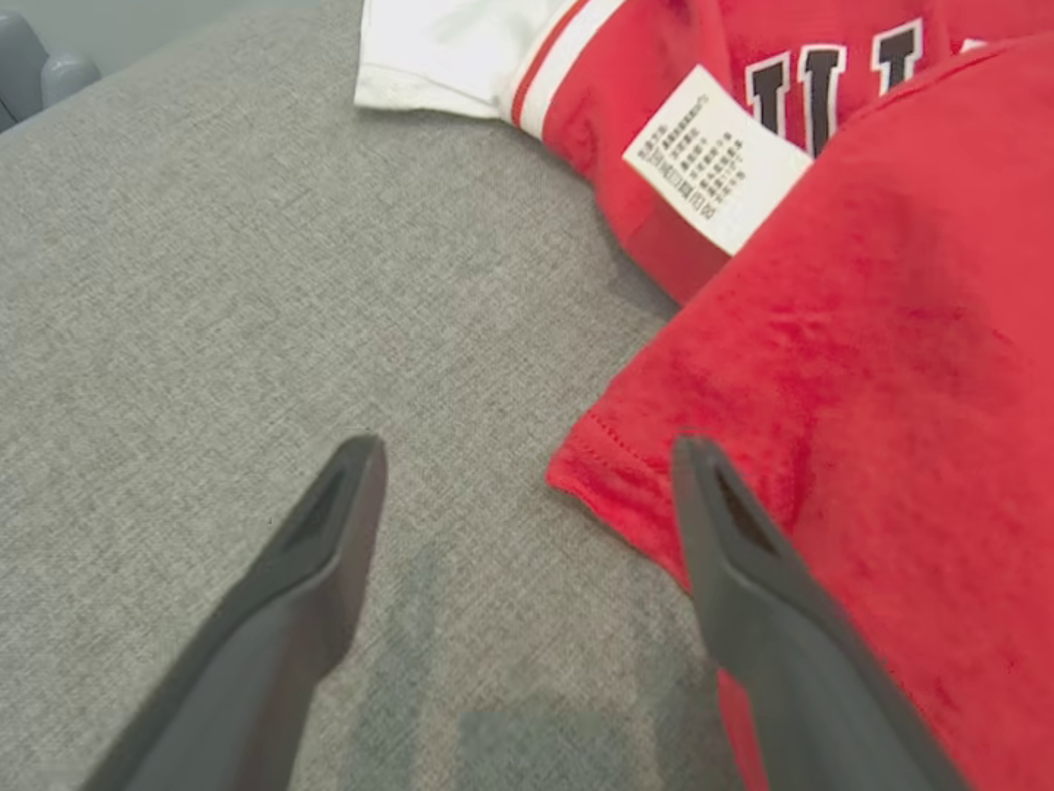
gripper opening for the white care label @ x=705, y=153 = 3.1 centimeters
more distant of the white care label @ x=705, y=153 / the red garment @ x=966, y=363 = the white care label
